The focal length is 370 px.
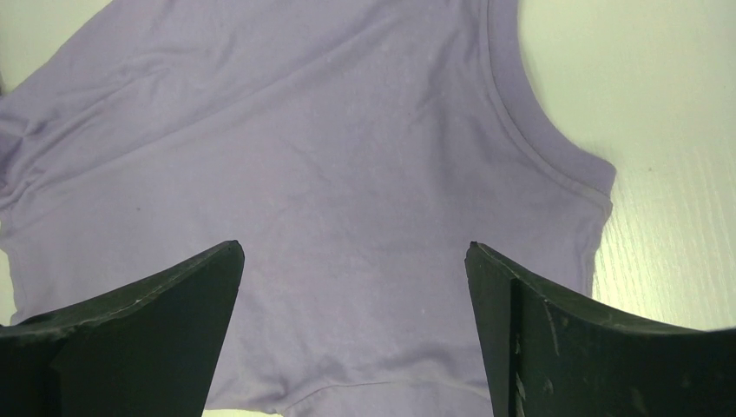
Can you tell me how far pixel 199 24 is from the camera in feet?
1.127

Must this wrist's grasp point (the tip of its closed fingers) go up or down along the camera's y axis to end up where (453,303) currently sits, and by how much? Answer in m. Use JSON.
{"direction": "down", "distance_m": 0.049}

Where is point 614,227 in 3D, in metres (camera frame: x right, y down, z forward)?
(0.148, 0.012, 0.218)

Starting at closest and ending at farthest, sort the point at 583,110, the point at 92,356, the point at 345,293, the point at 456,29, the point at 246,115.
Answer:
the point at 92,356, the point at 583,110, the point at 456,29, the point at 345,293, the point at 246,115

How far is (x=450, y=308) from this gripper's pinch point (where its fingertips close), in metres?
0.138

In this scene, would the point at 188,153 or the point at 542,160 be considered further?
the point at 188,153

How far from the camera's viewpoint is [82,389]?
6.9 centimetres

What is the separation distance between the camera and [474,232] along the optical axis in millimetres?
251

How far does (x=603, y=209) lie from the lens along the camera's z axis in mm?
220

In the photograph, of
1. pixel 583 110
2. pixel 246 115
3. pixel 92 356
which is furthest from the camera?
pixel 246 115

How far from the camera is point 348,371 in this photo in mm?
291

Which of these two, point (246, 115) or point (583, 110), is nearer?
point (583, 110)

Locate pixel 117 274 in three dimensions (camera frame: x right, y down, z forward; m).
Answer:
(-0.269, 0.075, 0.402)

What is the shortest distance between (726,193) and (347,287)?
0.237 metres

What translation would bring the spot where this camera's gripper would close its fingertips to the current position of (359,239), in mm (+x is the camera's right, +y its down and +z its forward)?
(3, 7, 135)

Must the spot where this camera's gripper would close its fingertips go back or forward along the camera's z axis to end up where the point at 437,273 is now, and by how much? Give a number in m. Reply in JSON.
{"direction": "forward", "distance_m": 0.112}

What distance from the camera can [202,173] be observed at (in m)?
0.347

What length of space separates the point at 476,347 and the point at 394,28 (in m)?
0.232

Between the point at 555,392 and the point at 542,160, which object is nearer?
the point at 555,392

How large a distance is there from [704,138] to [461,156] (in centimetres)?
13.0

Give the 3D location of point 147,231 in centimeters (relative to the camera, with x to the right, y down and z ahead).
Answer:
(-22.2, 2.6, 37.9)

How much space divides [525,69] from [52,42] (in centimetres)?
52.4

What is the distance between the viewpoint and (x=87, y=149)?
0.415 meters

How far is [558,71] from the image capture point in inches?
8.97

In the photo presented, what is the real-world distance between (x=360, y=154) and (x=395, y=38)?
8.7 centimetres

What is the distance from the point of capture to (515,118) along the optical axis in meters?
0.238

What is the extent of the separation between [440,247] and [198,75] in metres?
0.270
